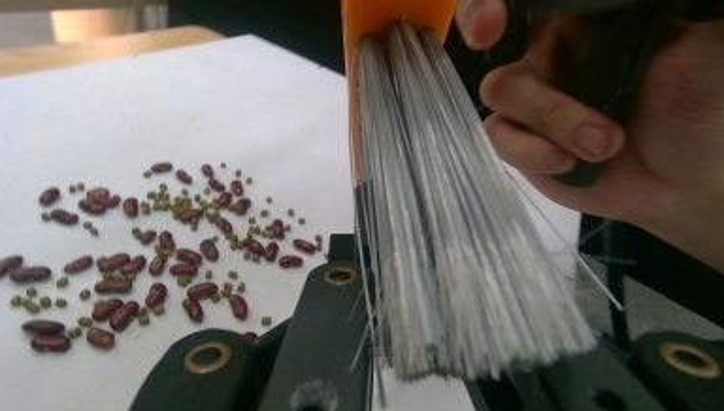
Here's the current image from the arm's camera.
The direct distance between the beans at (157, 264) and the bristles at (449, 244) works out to 0.22 m.
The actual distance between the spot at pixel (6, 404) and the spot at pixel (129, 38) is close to 0.50 m.
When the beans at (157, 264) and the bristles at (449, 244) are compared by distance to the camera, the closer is the bristles.
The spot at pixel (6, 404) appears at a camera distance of 0.16 m.
